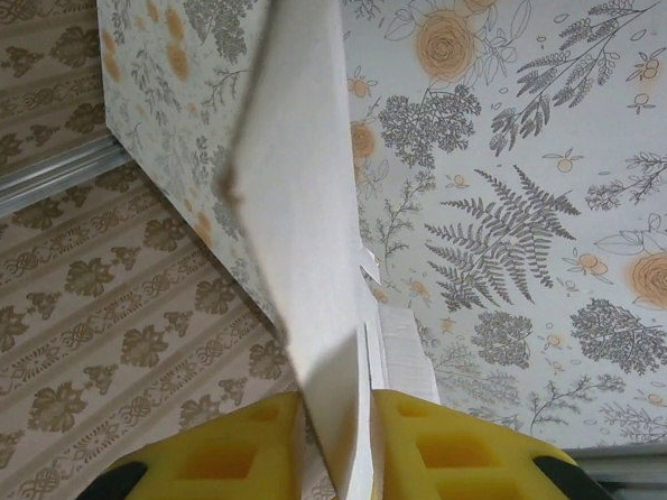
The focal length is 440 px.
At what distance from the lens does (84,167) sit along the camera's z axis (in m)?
0.740

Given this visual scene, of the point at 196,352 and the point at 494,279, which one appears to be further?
the point at 196,352

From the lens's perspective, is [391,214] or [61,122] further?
[61,122]

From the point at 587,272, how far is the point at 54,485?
0.665 meters

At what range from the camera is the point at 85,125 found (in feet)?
2.326

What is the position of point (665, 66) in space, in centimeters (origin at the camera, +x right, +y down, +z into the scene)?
(15.8, -8.7, 20.5)

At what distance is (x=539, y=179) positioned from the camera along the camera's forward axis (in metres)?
0.275

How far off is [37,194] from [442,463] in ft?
2.655

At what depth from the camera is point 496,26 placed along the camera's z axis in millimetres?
245

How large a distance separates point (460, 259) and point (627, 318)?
0.121 metres

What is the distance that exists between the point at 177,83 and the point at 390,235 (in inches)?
12.27

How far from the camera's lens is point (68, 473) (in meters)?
0.574

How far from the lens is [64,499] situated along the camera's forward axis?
56.1cm

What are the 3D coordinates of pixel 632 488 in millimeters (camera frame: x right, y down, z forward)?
(249, 198, 362)

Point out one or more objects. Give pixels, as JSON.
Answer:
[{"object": "box", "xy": [303, 201]}]

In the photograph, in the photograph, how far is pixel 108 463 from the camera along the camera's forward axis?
59.4 centimetres

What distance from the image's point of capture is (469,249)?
344 mm

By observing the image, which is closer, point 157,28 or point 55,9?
point 157,28
